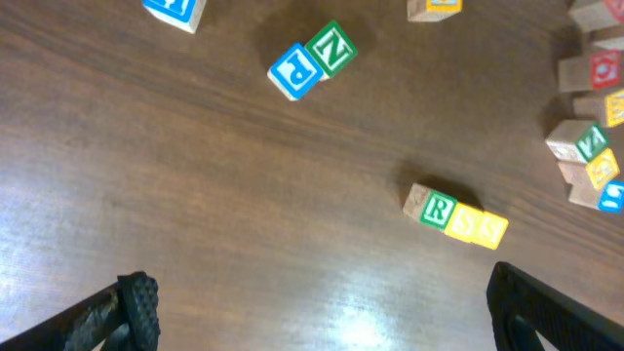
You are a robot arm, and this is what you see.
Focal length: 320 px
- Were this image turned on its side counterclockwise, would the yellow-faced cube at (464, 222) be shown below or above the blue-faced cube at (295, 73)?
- Above
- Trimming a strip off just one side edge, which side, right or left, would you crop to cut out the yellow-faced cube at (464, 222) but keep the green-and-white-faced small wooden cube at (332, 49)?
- Right
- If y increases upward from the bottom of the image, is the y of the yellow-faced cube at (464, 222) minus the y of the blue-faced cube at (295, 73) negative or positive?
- Negative
